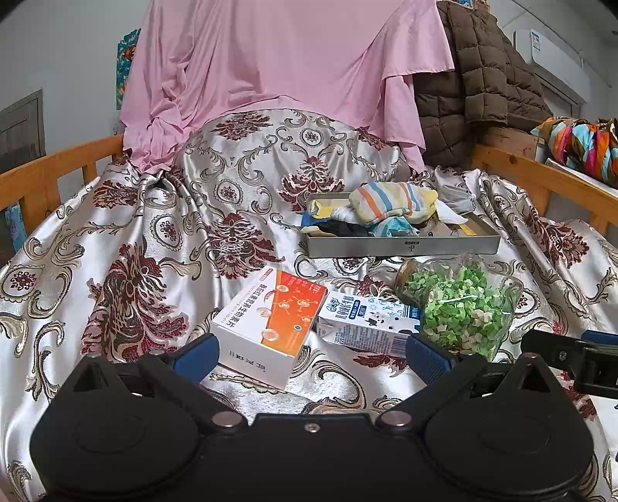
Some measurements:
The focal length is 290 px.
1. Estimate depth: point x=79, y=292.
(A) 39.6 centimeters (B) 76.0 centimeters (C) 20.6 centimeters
(C) 20.6 centimeters
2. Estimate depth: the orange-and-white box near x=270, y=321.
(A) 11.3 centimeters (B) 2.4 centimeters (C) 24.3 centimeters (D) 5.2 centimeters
(C) 24.3 centimeters
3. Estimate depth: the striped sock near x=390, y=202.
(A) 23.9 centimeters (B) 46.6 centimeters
(B) 46.6 centimeters
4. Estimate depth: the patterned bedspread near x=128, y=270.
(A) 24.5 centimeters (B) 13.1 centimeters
(A) 24.5 centimeters
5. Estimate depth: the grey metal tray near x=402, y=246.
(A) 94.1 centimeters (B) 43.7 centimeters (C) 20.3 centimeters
(B) 43.7 centimeters
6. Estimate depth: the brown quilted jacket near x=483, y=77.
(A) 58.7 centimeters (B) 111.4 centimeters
(A) 58.7 centimeters
